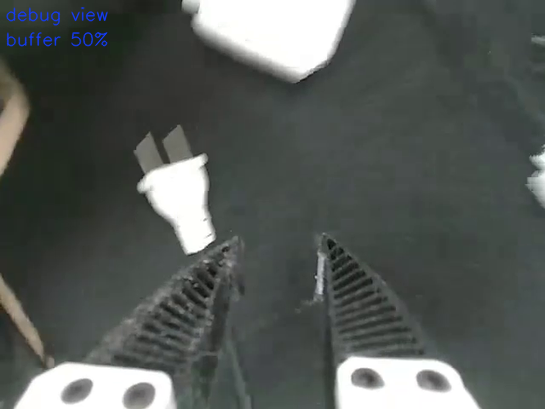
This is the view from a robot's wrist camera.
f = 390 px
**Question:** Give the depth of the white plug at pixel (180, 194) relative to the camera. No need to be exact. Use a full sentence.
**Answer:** The white plug at pixel (180, 194) is at a depth of 18 cm.

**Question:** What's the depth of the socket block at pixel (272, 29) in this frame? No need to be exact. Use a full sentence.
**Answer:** In camera coordinates, the socket block at pixel (272, 29) has a depth of 17 cm.

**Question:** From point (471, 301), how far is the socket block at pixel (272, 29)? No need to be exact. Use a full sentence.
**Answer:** Taking depth into account, point (471, 301) and the socket block at pixel (272, 29) are 16 cm apart.

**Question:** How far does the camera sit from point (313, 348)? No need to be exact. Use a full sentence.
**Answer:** Point (313, 348) appears at a camera distance of 19 cm.

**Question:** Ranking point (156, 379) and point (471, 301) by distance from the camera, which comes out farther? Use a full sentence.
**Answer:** As for point (156, 379) and point (471, 301), the farther away is point (471, 301).

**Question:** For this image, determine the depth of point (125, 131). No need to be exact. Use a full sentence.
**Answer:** From the lens, point (125, 131) is about 17 cm away.

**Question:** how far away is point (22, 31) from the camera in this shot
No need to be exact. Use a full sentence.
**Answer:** Point (22, 31) sits 16 cm from the camera.

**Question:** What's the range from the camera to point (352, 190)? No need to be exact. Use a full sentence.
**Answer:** The estimated depth of point (352, 190) from the camera is 18 cm.

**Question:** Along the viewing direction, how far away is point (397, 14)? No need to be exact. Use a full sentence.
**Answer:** Point (397, 14) has a depth from the camera of 18 cm.

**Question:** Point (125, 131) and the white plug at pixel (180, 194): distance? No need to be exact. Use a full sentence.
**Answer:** A straight line from point (125, 131) to the white plug at pixel (180, 194) would be 4 cm long.

